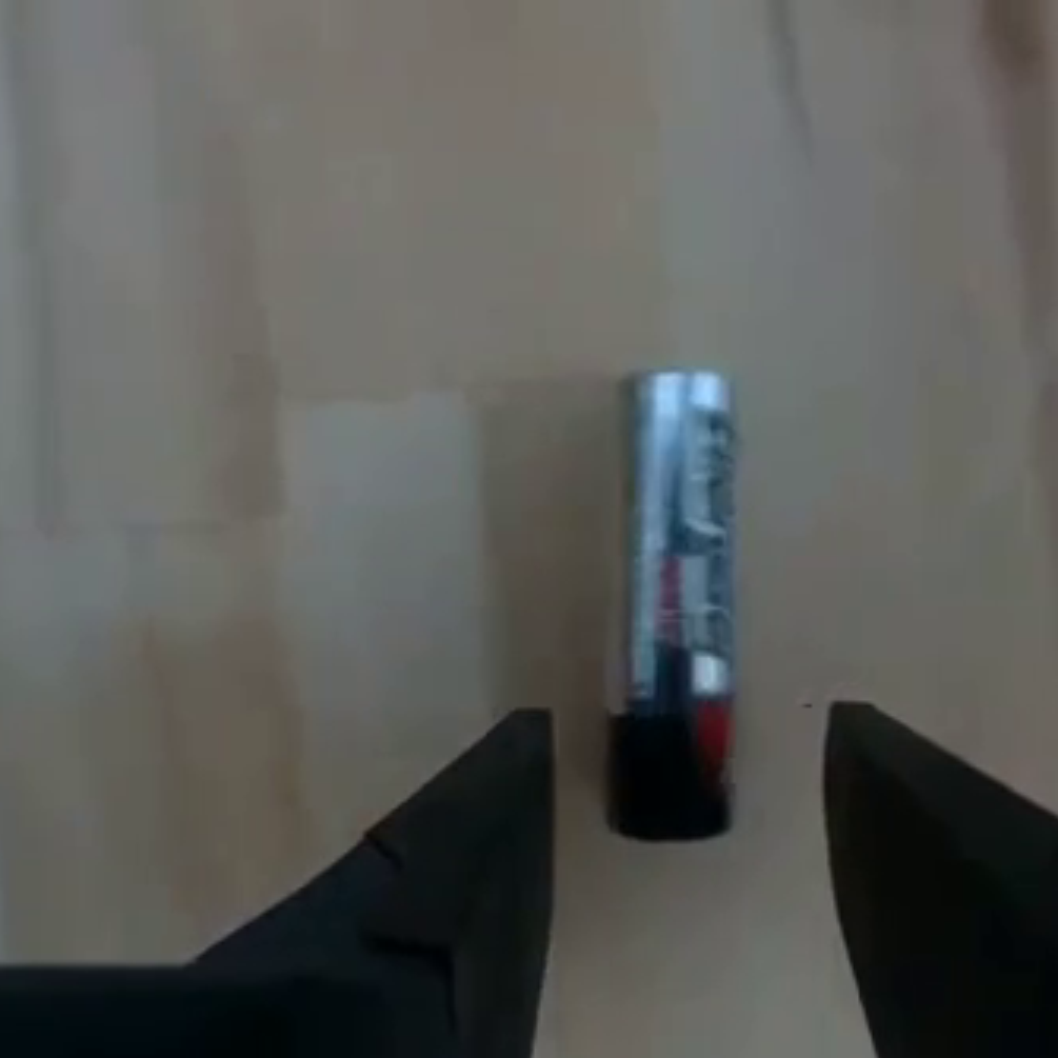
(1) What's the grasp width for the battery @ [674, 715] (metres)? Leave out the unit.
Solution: 0.012
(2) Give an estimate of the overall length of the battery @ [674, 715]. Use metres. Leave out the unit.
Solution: 0.050
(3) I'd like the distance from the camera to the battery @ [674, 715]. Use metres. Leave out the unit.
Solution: 0.109
